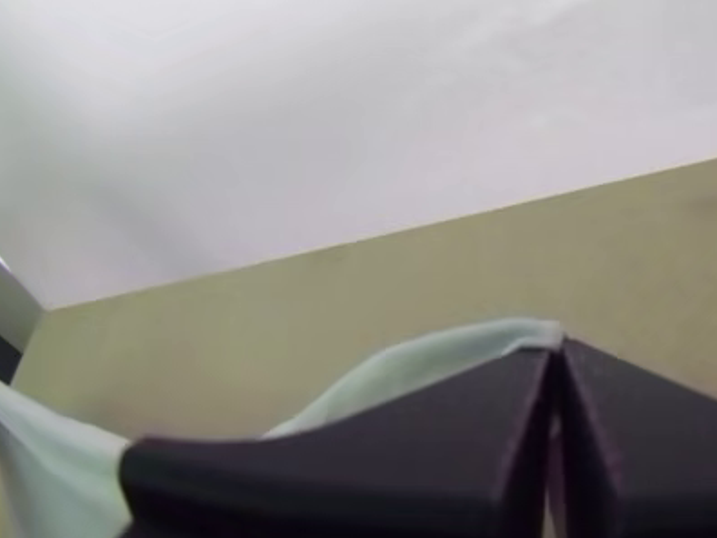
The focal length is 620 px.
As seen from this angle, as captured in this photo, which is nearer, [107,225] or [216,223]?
[216,223]

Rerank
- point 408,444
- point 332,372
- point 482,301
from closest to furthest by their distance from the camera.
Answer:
point 408,444 → point 482,301 → point 332,372

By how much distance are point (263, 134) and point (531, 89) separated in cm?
27.5

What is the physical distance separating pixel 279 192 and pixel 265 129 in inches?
3.48

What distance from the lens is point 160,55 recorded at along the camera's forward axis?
0.576 metres

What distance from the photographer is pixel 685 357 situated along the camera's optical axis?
0.284 metres

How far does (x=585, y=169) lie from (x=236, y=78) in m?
0.342

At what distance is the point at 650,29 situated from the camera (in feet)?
1.335

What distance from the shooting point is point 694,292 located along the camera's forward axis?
11.85 inches

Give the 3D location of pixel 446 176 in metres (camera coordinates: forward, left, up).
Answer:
(0.591, -0.084, 0.089)

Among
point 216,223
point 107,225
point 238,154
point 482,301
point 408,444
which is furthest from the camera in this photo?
point 107,225

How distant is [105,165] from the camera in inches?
29.28

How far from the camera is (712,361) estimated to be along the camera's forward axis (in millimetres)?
273

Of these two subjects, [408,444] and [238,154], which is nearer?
[408,444]

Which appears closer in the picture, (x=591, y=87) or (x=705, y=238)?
(x=705, y=238)

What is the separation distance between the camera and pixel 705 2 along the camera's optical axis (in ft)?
1.225

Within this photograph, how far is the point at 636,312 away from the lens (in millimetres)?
318

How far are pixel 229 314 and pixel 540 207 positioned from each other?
29.5cm

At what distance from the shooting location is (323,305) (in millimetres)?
485

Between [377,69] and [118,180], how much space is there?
1.357 ft

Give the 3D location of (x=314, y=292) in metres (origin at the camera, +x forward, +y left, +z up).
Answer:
(0.502, 0.036, -0.019)

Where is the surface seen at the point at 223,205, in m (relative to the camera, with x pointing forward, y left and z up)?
(0.729, 0.163, 0.070)

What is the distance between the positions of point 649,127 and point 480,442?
49.8 cm
